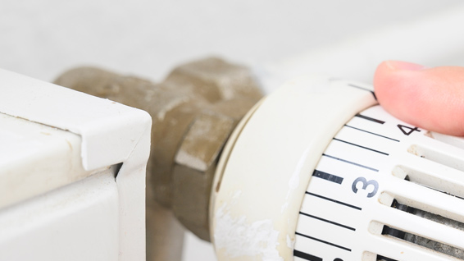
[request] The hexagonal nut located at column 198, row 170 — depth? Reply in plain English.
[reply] Around 0.253m.
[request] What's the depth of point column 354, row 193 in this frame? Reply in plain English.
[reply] Close to 0.233m.
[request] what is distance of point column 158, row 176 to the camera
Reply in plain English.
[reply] Close to 0.261m.
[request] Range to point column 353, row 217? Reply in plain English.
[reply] Maybe 0.232m.
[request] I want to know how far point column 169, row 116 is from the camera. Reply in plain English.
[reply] 0.261m.
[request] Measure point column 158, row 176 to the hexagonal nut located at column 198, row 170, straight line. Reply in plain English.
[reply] It comes to 0.013m.
